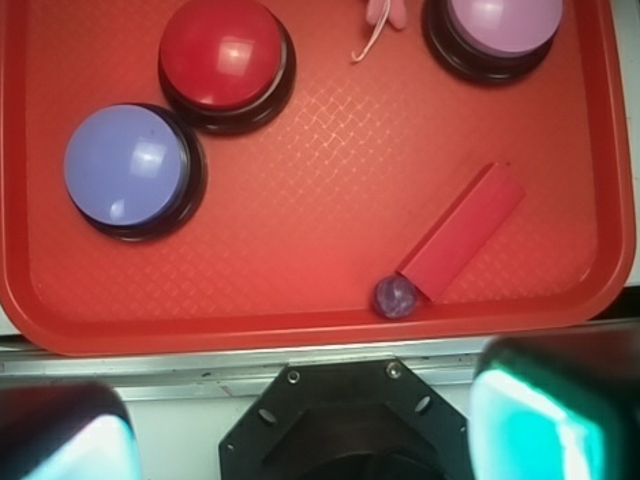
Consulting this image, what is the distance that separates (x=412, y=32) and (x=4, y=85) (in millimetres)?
267

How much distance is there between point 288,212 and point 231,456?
15.3 cm

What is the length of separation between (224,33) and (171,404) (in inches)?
8.93

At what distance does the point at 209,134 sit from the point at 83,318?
0.143 meters

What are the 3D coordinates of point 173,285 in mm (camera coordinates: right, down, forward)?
(-93, 29, 284)

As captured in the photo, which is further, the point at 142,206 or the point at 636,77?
the point at 636,77

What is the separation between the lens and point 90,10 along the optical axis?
0.290m

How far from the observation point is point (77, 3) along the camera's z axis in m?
0.289

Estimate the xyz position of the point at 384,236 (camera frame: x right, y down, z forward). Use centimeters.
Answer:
(4.1, -0.2, 29.1)

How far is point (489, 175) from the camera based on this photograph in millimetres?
287

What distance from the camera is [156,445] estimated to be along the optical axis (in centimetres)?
27.8

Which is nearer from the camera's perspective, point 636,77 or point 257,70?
point 257,70

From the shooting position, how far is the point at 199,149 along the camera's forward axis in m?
0.276

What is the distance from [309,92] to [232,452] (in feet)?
0.751

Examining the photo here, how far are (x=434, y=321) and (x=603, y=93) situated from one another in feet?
0.622

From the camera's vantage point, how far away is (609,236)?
29.2 cm

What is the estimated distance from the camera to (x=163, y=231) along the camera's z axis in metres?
0.273

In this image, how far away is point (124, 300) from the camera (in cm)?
28.2

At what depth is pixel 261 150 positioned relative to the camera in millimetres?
290

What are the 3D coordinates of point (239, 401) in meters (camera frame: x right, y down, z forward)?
(-0.051, 0.103, 0.282)
